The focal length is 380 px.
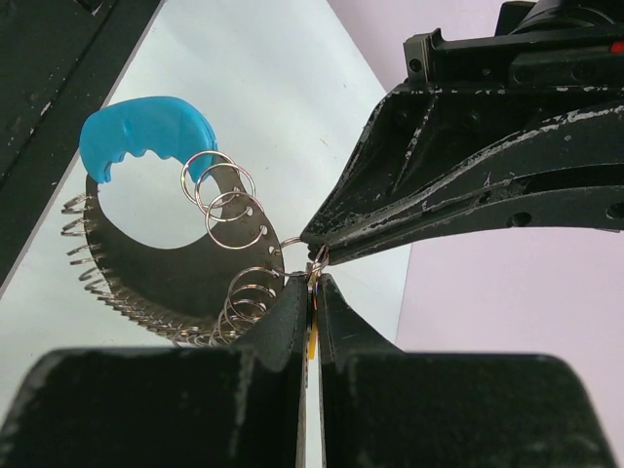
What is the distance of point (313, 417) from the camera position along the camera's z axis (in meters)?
0.602

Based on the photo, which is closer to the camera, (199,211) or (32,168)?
(32,168)

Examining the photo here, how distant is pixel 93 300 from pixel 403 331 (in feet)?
2.075

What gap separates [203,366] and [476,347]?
2.599 ft

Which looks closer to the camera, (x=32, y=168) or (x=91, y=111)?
(x=32, y=168)

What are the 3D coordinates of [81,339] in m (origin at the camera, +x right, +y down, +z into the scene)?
(-0.219, 0.096, 0.351)

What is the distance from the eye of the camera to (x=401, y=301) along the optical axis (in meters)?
0.853

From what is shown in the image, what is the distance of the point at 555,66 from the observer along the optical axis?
0.407 ft

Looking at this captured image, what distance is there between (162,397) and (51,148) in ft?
1.290

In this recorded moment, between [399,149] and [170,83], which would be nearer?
[399,149]

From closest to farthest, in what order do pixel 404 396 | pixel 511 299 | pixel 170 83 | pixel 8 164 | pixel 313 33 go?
pixel 404 396 → pixel 8 164 → pixel 170 83 → pixel 313 33 → pixel 511 299

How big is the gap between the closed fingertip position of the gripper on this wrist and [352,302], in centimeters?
56.6

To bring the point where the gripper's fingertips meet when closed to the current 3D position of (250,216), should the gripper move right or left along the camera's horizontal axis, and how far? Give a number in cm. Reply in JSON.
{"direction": "left", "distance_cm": 2.6}

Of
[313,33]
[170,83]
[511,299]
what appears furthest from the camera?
[511,299]

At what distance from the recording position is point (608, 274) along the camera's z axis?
2.162ft

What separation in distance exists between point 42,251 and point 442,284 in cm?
71.6

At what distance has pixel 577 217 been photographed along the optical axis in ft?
0.471

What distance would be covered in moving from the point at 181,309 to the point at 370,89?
0.717 m

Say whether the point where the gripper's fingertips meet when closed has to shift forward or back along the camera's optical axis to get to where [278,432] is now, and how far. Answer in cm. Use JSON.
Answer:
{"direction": "back", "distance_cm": 9.3}

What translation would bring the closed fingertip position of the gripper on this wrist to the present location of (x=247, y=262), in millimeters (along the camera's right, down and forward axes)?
(-27, -6, 6)

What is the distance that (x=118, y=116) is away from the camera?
6.39 inches

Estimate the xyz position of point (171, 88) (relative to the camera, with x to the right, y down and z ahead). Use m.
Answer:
(-0.166, -0.169, 0.432)

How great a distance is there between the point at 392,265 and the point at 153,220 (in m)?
0.544

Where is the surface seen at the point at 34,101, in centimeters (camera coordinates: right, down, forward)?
(-24.6, -11.7, 32.9)

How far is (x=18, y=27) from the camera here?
1.060 feet

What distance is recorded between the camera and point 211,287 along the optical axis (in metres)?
0.165

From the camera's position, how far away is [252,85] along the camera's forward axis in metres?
0.530
